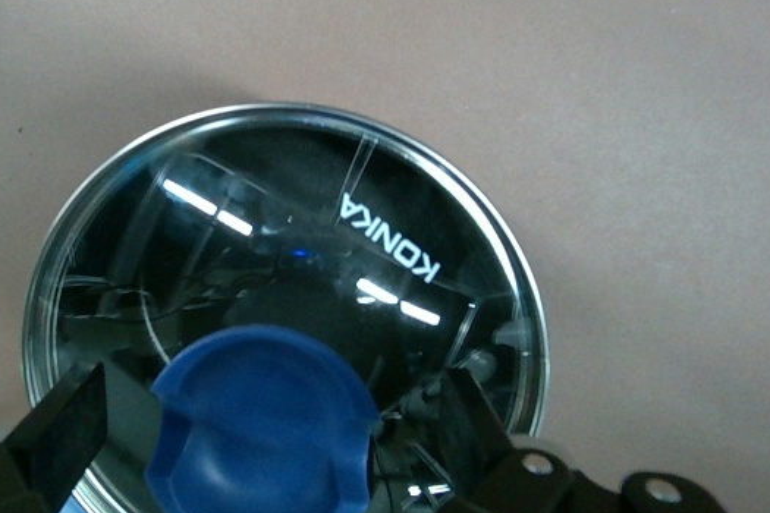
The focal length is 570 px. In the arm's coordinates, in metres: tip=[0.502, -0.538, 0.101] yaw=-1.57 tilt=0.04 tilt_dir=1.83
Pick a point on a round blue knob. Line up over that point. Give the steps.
Round blue knob: at (264, 434)
Where the gripper would land: (273, 399)
Gap right in the image ≈ -0.002 m
Gap up in the image ≈ -0.005 m
Image right, in the arm's axes = (cos(yaw), sin(yaw)) = (cos(-1.57), sin(-1.57)) = (0.001, -1.000)
Image up, in the arm's axes = (-sin(yaw), cos(yaw)) = (1.000, 0.001)
Move = gap right × image right + gap up × image up = -0.002 × (0.001, -1.000) + (-0.005) × (1.000, 0.001) = (-0.005, 0.002) m
Goal = tip + move = (0.502, -0.538) + (-0.005, 0.002) = (0.497, -0.536) m
Distance to move = √((-0.005)² + 0.002²) = 0.005 m
Lined up before moving (within 0.02 m)? 0.005 < 0.02, so yes
